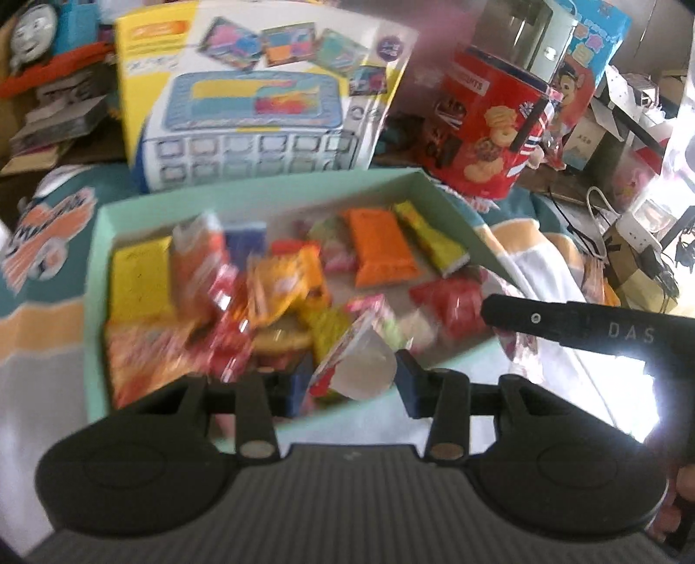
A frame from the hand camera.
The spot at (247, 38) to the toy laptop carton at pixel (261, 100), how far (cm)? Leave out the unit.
7.7

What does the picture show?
A black gripper is in front of an open box of colourful wrapped packets, with a toy carton and a red tin behind it.

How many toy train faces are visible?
One toy train face is visible, at the top left.

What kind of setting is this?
It is a cluttered indoor spot with a patterned cloth spread over the surface.

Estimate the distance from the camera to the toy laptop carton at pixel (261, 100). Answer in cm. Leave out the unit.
30.6

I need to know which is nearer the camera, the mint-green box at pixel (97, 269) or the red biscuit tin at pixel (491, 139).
mint-green box

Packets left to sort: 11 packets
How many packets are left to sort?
There are 11 packets left to sort.

